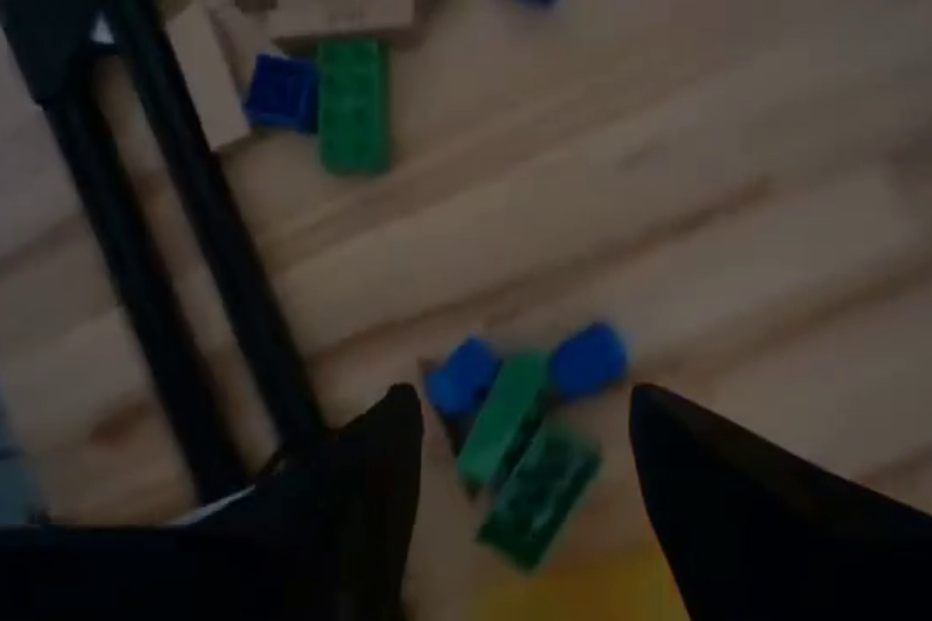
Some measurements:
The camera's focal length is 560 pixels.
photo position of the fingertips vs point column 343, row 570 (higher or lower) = higher
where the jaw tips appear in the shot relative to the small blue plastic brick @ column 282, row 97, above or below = below
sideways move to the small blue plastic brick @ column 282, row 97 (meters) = 0.112 to the left
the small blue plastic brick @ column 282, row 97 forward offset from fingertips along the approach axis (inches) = 8.2
